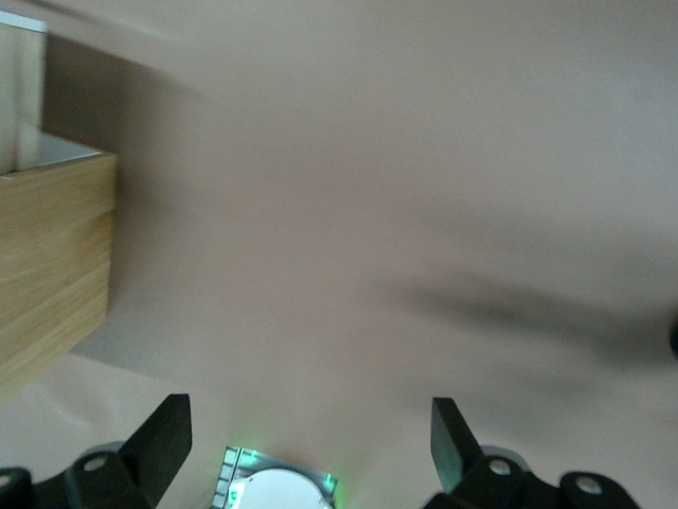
> Could you estimate how far the point at (81, 334) is from the camera?
56cm
> Which of the point at (215, 287) and the point at (193, 436) is at the greater distance from the camera?
The point at (193, 436)
> Range to the point at (469, 53)?
43cm
